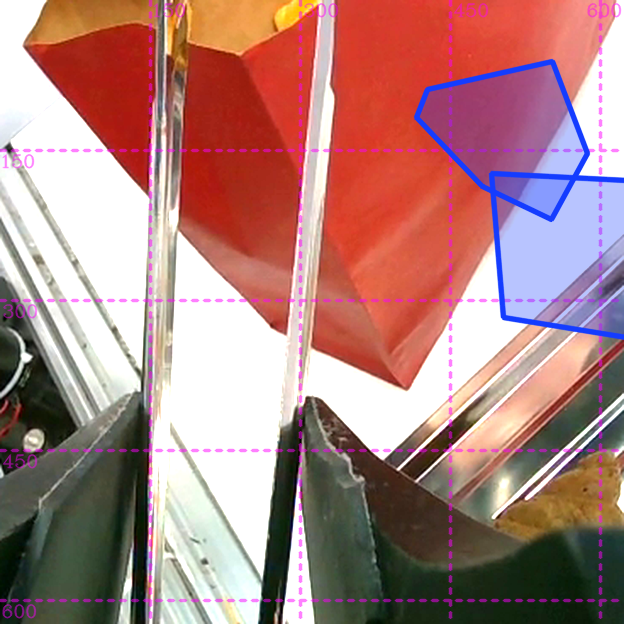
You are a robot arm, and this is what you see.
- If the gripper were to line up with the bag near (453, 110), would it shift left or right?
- Right
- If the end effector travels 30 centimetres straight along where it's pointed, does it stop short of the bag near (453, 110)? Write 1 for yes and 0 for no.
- 0
